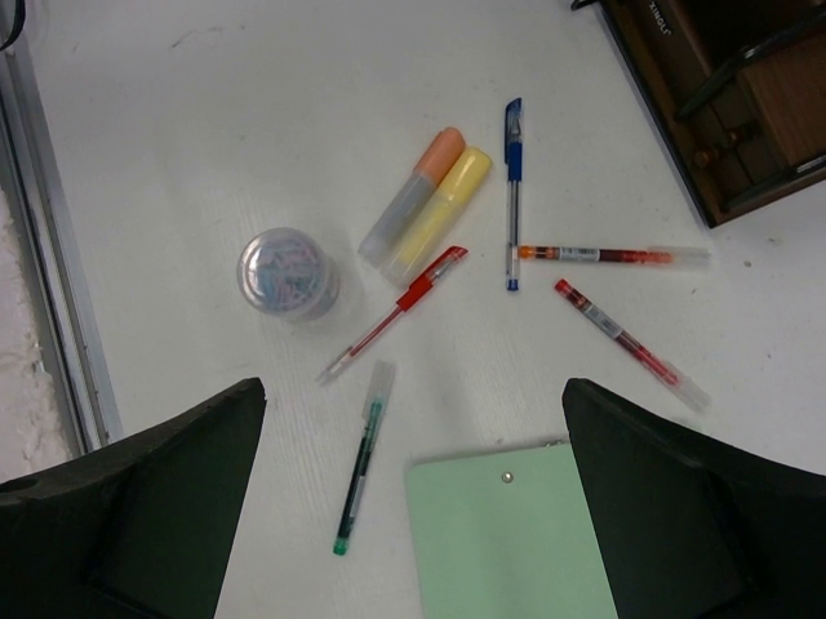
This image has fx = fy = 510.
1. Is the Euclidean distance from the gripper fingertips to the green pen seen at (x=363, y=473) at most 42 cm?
Yes.
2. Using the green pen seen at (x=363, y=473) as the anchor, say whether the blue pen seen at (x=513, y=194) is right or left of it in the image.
right
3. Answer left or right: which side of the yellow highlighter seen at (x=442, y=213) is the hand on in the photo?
left
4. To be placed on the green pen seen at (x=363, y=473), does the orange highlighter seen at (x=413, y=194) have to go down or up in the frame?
down
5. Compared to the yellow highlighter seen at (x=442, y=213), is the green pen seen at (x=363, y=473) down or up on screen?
down
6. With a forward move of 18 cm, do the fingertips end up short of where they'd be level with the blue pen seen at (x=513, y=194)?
Yes.
